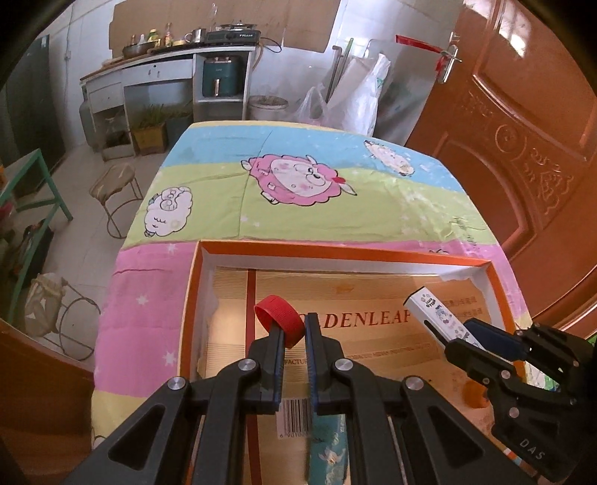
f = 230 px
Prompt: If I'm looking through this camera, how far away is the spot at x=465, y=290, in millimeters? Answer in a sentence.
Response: The camera sees the spot at x=465, y=290 at a depth of 201 millimeters.

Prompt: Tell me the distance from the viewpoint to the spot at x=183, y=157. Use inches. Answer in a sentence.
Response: From the viewpoint of this photo, the spot at x=183, y=157 is 10 inches away.

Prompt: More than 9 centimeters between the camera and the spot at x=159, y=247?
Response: Yep

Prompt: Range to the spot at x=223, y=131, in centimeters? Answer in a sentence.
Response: From the viewpoint of this photo, the spot at x=223, y=131 is 31 centimeters away.

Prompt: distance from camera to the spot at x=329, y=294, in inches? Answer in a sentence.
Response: Seen from the camera, the spot at x=329, y=294 lies at a depth of 7 inches.

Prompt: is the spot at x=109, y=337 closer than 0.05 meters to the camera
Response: Nope

